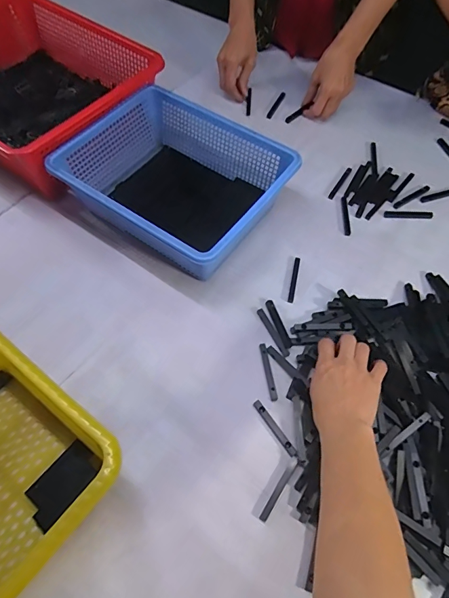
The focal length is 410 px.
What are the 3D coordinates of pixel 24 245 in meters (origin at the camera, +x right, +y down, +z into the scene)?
(-0.308, -0.082, 0.633)

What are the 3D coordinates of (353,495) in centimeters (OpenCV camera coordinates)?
(10.2, 15.7, 32.7)

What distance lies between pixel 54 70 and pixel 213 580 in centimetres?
86.5

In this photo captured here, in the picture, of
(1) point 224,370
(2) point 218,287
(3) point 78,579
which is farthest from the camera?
(2) point 218,287

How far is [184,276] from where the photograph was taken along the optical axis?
60.9 cm

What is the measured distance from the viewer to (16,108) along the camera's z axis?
72.3 cm

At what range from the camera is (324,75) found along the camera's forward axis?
717mm

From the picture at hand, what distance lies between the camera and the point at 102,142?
644 millimetres

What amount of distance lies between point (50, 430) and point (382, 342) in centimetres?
43.1

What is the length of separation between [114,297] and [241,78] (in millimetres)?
485

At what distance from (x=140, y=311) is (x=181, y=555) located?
11.89 inches

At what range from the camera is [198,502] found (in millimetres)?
467

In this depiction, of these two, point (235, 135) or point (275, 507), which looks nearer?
point (275, 507)

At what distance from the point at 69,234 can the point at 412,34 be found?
0.742 m

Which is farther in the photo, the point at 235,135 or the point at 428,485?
the point at 235,135

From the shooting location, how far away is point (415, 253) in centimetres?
62.5

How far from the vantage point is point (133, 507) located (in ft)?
1.518

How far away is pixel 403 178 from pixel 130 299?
1.630ft

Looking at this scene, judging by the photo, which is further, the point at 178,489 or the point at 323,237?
the point at 323,237

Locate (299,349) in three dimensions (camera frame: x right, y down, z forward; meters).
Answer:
(0.099, 0.067, 0.546)

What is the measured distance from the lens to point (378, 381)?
457 mm

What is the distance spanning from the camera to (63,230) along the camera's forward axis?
2.120ft

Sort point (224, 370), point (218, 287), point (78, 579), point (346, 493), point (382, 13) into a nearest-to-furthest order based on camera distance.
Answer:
1. point (346, 493)
2. point (78, 579)
3. point (224, 370)
4. point (218, 287)
5. point (382, 13)
